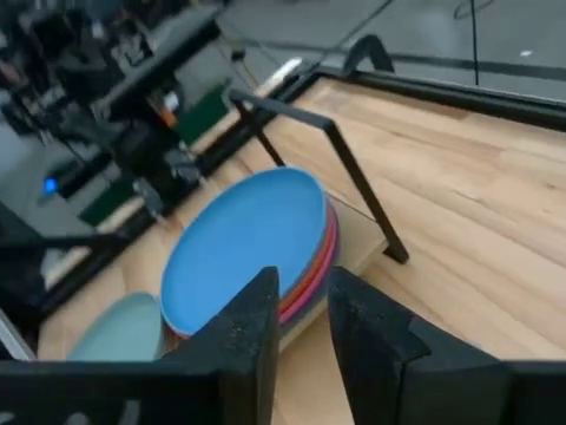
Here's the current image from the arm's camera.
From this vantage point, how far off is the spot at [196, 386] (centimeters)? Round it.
4 centimeters
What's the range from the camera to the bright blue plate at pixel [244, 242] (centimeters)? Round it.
41 centimeters
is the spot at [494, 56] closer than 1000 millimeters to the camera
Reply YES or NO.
NO
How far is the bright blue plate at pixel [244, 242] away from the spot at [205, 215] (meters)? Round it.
0.07 meters
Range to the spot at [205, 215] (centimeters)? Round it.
45 centimeters
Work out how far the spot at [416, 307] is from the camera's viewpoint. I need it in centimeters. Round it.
35 centimeters
